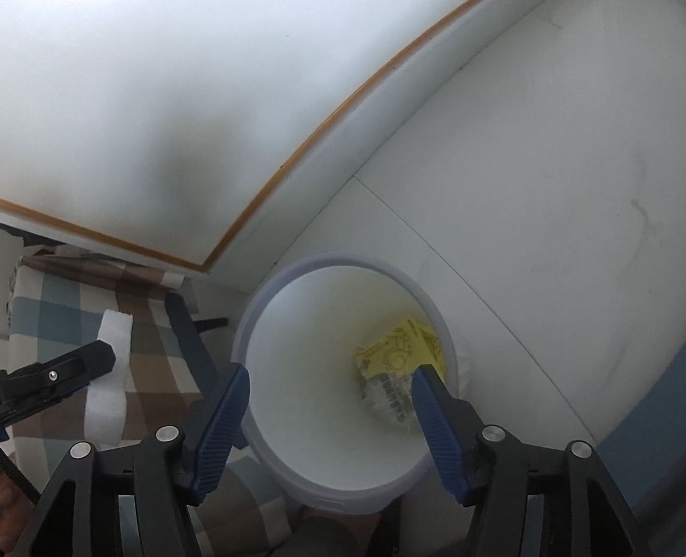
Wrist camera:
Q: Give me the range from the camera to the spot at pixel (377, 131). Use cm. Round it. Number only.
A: 50
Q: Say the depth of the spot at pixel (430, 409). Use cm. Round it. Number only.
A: 9
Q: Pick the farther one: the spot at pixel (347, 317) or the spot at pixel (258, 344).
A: spot at pixel (347, 317)
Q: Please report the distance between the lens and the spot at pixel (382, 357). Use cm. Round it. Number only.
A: 41
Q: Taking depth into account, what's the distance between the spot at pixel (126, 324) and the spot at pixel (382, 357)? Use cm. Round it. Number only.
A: 32
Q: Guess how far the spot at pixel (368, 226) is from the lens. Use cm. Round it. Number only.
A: 51
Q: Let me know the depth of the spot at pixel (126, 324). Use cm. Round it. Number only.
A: 16
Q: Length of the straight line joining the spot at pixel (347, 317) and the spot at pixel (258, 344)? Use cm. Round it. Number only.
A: 13
